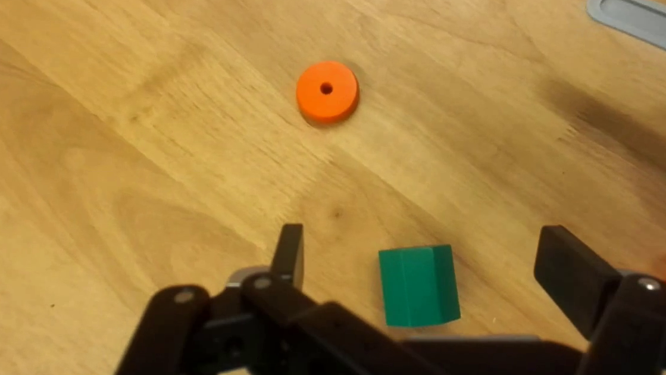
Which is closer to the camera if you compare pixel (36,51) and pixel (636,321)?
pixel (636,321)
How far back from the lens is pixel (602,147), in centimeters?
24.5
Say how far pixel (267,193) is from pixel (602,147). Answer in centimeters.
19.3
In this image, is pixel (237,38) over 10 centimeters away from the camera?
yep
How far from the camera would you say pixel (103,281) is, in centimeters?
26.3
